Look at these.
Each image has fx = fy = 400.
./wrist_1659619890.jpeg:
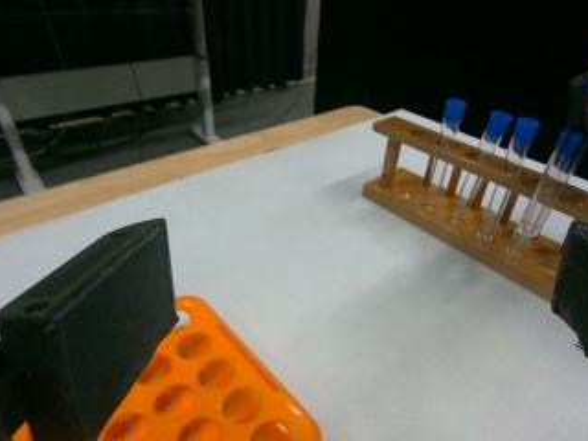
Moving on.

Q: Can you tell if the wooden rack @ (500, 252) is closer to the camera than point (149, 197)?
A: Yes
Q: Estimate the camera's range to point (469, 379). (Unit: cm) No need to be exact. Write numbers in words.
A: Twenty-five centimetres
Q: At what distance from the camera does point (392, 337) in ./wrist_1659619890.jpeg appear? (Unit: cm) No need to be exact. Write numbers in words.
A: Twenty-eight centimetres
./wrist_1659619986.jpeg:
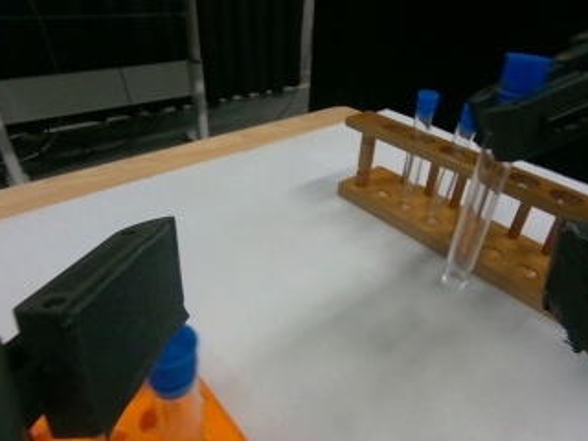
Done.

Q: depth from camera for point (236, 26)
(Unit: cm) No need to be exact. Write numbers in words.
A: Two hundred twenty-three centimetres
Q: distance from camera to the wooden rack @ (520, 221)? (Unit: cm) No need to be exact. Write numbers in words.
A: Thirty-three centimetres
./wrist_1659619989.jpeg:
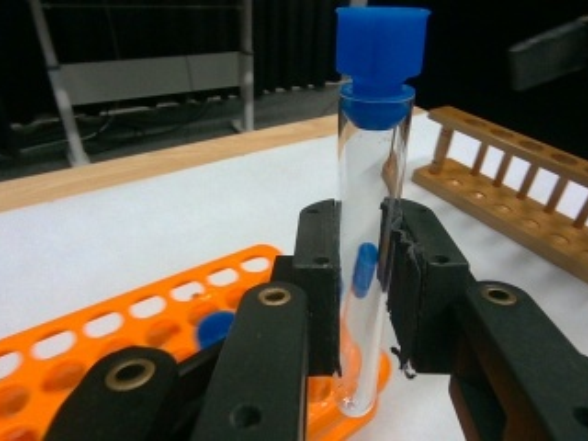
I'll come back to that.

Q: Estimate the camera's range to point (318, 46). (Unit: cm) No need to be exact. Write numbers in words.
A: Two hundred fifty centimetres
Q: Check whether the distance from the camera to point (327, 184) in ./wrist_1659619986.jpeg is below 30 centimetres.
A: No
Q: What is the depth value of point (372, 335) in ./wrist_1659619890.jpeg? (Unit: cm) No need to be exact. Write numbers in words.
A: Twenty-eight centimetres
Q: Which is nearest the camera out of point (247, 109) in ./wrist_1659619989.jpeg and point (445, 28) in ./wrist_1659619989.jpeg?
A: Point (445, 28) in ./wrist_1659619989.jpeg
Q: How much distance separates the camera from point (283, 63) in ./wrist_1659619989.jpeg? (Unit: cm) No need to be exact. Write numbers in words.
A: Two hundred forty-two centimetres
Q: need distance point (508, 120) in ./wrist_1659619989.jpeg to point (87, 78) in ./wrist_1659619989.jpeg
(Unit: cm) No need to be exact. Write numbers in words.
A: One hundred forty-seven centimetres
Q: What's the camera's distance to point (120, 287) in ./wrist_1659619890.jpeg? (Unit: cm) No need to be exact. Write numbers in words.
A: Seven centimetres
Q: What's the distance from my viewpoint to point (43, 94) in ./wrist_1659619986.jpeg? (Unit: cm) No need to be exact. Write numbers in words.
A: One hundred fifty-one centimetres
